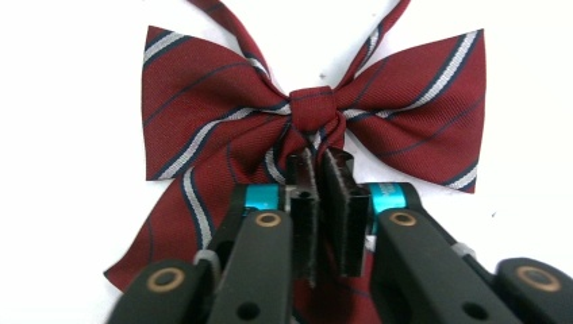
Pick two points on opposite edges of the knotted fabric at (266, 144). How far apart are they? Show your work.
Actual size ≈ 12.5 cm
Endpoints: (146, 144), (479, 144)
Apparent size = 479 - 146 = 333 px
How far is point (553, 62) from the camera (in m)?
0.116
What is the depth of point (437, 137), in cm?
10.4
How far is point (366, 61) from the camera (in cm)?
11.7
